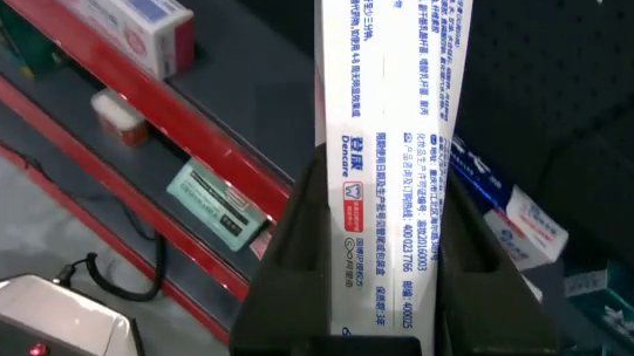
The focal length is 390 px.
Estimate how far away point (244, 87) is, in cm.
37.8
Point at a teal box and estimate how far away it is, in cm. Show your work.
Position in the image: (216, 203)
Endpoints: (179, 173), (253, 236)
Span in pixels = √((253 − 179)² + (236 − 173)²) = 97 px
Physical span ≈ 17.7 cm
Depth = focal length × physical span ÷ span in pixels = 390 × 17.7 ÷ 97 = 71.2 cm
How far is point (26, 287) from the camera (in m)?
0.812
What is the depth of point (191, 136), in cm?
35.7
